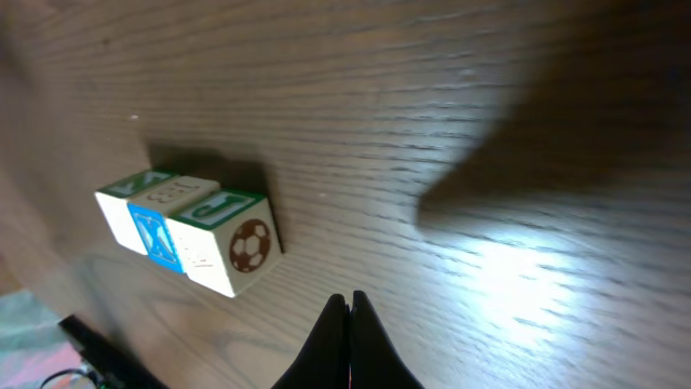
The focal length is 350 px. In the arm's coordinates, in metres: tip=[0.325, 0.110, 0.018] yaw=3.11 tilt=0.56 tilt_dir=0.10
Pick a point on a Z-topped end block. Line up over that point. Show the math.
Z-topped end block: at (113, 195)
Spot straight below the gripper: (392, 257)
Error right in the image ≈ -0.123 m
Error up in the image ≈ 0.001 m
Image right, in the arm's axes = (cos(yaw), sin(yaw)) = (cos(3.11), sin(3.11)) = (-1.000, 0.032)
Image up, in the arm's axes = (-sin(yaw), cos(yaw)) = (-0.032, -1.000)
Move = error right × image right + error up × image up = -0.123 × (-1.000, 0.032) + 0.001 × (-0.032, -1.000) = (0.123, -0.005) m
New position = tip + move = (0.325, 0.110) + (0.123, -0.005) = (0.448, 0.105) m
Distance to move = √(0.123² + (-0.005)²) = 0.123 m
Lined up already (within 0.02 m)? 0.123 ≥ 0.02, so no
